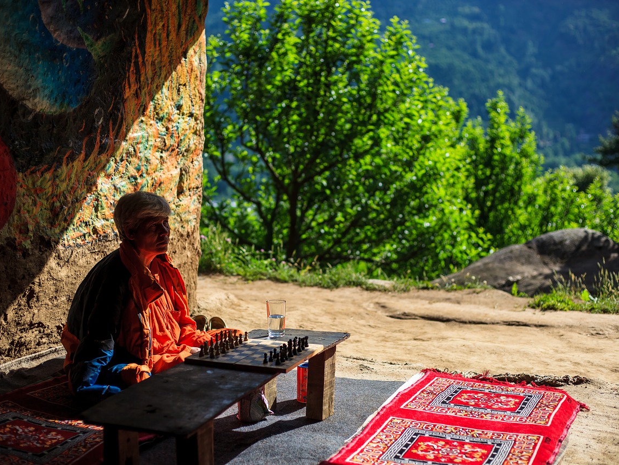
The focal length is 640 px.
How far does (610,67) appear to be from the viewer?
6735 cm

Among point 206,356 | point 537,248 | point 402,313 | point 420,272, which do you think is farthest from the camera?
point 420,272

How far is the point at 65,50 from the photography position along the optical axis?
4.41m

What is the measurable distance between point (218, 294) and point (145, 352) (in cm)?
377

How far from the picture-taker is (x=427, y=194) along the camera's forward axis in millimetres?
11569

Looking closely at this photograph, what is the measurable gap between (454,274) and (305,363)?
6.01m

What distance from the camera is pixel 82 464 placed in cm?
289

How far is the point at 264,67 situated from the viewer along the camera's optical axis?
36.7 feet

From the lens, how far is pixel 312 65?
36.6 feet

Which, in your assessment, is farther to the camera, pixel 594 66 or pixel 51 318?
pixel 594 66

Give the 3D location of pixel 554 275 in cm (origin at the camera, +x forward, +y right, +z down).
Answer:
(878, 336, 59)

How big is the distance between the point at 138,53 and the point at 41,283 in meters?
2.00

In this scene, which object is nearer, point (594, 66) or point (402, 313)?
point (402, 313)

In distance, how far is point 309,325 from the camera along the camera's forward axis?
21.8 feet

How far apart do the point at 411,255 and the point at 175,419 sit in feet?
32.8

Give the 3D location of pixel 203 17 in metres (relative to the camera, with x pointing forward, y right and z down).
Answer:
(5.95, -0.99, -2.00)

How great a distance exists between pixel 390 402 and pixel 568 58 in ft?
267

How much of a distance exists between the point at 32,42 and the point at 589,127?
71.1m

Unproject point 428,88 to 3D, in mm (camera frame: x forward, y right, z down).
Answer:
(11444, 2134, -2573)

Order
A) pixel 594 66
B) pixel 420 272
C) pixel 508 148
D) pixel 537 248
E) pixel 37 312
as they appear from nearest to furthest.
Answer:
pixel 37 312 → pixel 537 248 → pixel 420 272 → pixel 508 148 → pixel 594 66

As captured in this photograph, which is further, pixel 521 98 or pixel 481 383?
pixel 521 98

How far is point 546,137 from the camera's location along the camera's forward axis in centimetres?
6808

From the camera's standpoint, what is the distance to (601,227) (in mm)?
17070
